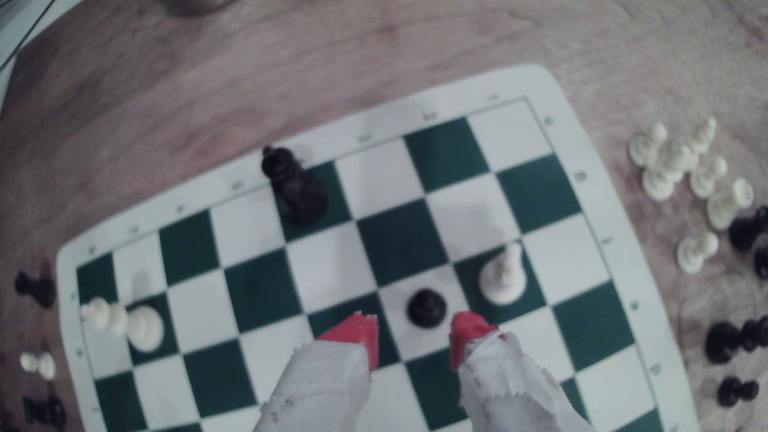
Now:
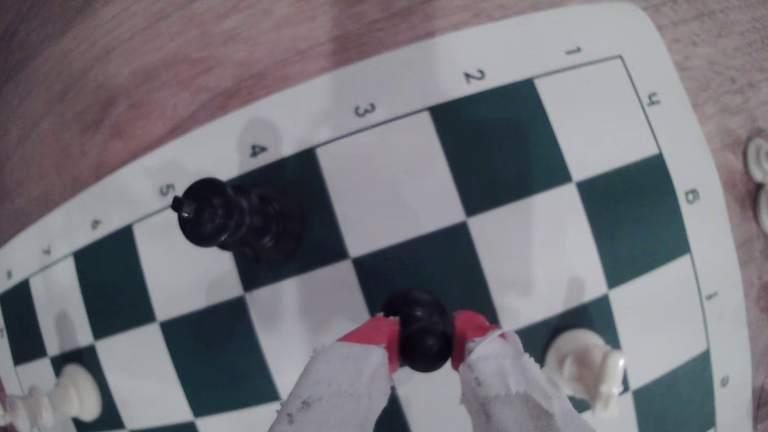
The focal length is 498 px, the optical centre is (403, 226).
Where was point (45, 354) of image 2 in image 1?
[117, 302]
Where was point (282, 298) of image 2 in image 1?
[311, 248]
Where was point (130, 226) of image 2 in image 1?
[208, 209]
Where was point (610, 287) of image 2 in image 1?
[522, 234]
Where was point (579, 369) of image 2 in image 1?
[497, 269]
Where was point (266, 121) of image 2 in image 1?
[304, 146]
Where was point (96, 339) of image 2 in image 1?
[169, 285]
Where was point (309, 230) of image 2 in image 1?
[330, 205]
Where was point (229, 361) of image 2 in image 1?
[272, 289]
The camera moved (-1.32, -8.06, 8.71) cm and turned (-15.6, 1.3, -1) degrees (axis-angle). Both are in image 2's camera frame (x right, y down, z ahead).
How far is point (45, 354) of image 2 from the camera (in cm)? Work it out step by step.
Match in image 1: (117, 302)
Lens distortion: too large to triangulate
Estimated depth ~ 15.4 cm
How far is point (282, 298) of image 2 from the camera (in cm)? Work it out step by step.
Match in image 1: (311, 248)
Lens distortion: small
Without the rotation = (311, 248) rotated by (15.6, -1.3, 1) degrees = (297, 108)
Disparity in y = 108 - 298 = -190 px
Pixels from centre = 108 - 226 = -118 px
Depth = (focal length * move down - pixels from centre * move ahead) / disparity = (498 * (-8.06) - (-118) * 8.71) / (-190) = (-4013.88 - (-1027.78)) / (-190) = -2986.1 / (-190) = 15.7 cm
